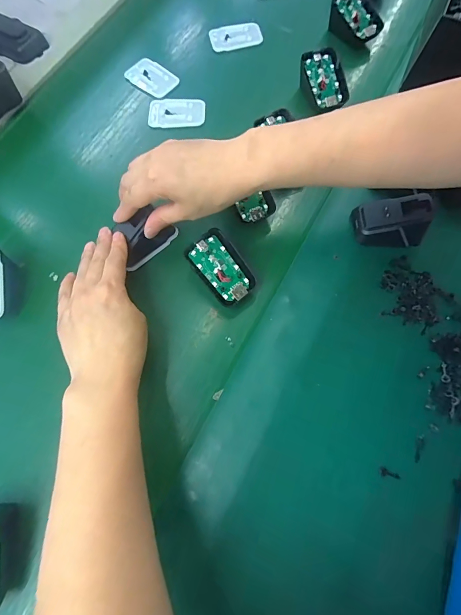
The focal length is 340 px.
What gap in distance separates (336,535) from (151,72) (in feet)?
1.760

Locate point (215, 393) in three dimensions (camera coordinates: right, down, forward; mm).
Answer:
(-14, 77, 308)

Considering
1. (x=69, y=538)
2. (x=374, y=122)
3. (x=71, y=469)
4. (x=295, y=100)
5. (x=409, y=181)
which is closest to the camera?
(x=69, y=538)

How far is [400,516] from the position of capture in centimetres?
27.5

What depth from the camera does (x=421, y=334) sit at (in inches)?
12.53

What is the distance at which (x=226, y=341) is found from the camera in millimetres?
324

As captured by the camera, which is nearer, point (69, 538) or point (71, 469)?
point (69, 538)

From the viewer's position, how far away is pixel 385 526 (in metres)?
0.271

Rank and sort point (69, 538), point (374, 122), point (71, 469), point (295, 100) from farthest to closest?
point (295, 100) > point (374, 122) > point (71, 469) > point (69, 538)

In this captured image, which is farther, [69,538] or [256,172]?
[256,172]

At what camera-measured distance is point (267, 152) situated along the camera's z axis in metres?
0.249

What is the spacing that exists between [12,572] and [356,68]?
64.5 centimetres

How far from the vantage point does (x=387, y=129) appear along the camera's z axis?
0.757 feet

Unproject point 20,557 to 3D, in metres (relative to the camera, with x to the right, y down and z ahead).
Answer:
(-0.172, 0.203, 0.277)

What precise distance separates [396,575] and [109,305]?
0.940ft

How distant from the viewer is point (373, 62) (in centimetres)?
43.3

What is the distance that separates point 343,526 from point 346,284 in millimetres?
200

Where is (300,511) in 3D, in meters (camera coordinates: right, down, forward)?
(0.053, 0.157, 0.272)

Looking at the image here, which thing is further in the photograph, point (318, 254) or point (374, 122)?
point (318, 254)

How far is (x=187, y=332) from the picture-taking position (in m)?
0.332

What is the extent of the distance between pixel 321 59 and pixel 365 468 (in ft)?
1.414

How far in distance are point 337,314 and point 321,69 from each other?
0.291m

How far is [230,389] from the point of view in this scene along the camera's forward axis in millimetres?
306
